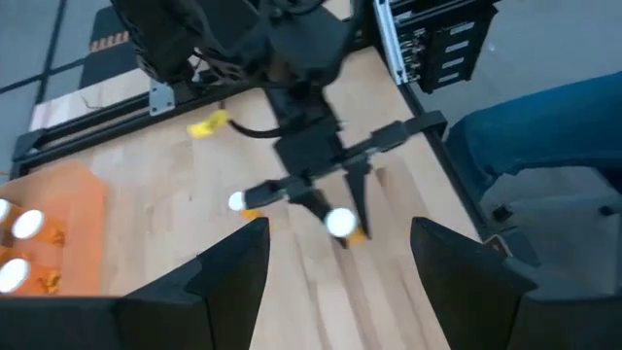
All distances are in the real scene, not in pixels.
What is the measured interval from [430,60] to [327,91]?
0.248 metres

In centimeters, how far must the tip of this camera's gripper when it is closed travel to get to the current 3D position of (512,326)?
5.8

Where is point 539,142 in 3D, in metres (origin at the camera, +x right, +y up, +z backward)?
(0.465, 0.073, -0.640)

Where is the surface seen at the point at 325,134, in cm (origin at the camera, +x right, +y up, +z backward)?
(1.0, 3.6, -26.5)

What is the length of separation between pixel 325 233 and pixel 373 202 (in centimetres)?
8.2

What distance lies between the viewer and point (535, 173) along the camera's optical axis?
1.248 metres

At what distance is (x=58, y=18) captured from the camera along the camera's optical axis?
8.392ft

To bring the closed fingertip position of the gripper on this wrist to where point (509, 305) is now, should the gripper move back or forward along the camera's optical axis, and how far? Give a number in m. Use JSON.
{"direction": "back", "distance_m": 0.049}

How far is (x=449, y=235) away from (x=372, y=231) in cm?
34.9

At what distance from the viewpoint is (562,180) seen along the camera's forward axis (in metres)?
1.211

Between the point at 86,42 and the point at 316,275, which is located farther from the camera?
the point at 86,42

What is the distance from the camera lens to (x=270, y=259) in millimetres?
441

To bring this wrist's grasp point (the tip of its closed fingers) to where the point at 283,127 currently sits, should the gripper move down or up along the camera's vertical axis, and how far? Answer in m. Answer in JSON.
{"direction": "up", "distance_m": 0.069}

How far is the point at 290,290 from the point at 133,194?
0.329 metres

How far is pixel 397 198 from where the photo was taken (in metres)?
0.444

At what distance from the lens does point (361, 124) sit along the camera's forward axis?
1.685 feet

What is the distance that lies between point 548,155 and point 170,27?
748 mm

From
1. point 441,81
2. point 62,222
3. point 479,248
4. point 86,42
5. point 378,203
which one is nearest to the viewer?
point 479,248

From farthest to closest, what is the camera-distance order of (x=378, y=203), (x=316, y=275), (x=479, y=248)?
(x=378, y=203) → (x=316, y=275) → (x=479, y=248)

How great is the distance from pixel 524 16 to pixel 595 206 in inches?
42.37

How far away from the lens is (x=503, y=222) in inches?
46.59

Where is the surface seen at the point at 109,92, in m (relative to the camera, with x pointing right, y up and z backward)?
(-0.443, 0.185, -0.677)

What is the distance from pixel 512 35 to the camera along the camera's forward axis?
158.7cm

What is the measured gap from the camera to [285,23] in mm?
249

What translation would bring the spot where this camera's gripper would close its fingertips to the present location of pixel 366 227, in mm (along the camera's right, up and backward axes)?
(45, -32, -217)

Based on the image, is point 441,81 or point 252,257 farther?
point 441,81

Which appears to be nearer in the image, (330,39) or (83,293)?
(330,39)
